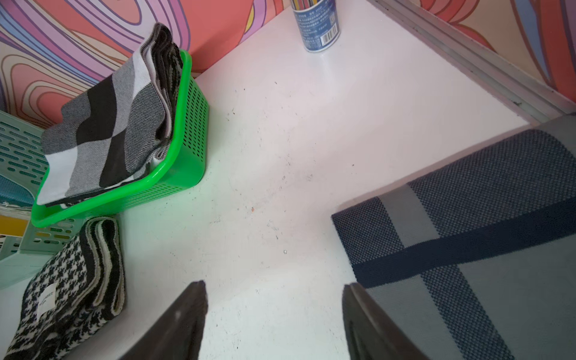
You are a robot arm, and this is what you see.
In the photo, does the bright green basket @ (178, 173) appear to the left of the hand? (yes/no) Yes
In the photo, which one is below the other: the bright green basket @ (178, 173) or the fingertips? The fingertips
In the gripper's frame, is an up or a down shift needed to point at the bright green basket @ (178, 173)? down
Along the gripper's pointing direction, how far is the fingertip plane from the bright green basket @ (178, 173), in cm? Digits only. 21.9
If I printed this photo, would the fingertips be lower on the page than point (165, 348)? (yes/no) No
